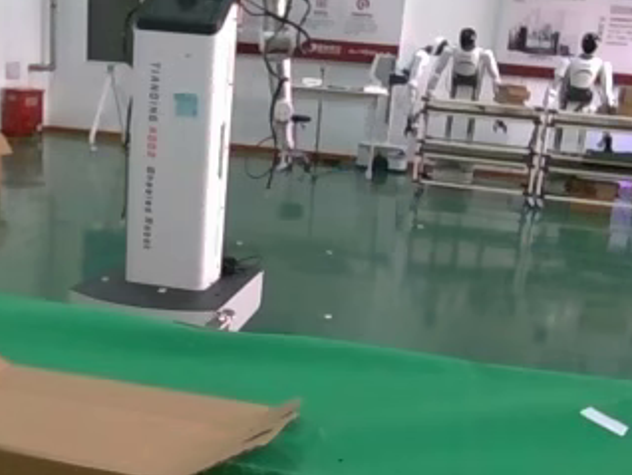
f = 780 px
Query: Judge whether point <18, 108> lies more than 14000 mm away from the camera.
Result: Nope.
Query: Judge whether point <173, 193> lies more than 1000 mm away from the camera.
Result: Yep.
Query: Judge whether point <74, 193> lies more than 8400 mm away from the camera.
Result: Nope.
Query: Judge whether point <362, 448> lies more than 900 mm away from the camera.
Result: Nope.
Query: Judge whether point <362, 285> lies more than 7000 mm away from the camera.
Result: Nope.
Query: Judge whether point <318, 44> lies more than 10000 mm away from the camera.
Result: Nope.
